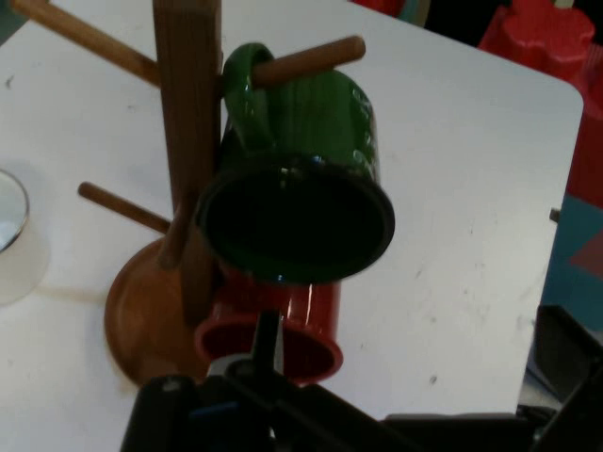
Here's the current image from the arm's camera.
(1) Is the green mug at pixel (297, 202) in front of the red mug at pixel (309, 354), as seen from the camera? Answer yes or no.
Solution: Yes
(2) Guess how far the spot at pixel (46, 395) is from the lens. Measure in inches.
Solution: 16.9 inches
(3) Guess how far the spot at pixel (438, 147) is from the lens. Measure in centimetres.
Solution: 59.9 centimetres
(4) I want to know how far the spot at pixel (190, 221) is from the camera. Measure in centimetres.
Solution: 27.2 centimetres
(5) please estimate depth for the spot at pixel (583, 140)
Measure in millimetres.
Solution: 814 millimetres
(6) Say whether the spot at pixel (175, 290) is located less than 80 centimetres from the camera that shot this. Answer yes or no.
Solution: Yes
